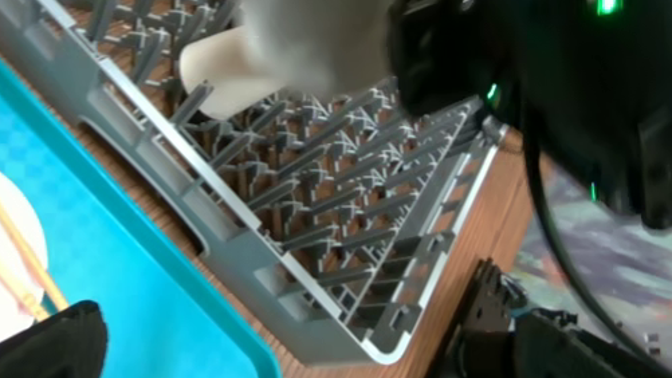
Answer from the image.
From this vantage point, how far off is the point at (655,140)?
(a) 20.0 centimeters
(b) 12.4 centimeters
b

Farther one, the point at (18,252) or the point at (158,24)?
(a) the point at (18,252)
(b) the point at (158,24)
b

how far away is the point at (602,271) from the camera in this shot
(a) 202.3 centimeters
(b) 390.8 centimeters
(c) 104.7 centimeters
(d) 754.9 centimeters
c

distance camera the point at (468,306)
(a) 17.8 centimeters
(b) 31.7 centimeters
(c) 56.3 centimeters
c

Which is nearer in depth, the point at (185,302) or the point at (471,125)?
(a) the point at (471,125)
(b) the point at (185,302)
b

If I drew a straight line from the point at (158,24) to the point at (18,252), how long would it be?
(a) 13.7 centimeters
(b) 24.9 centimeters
b

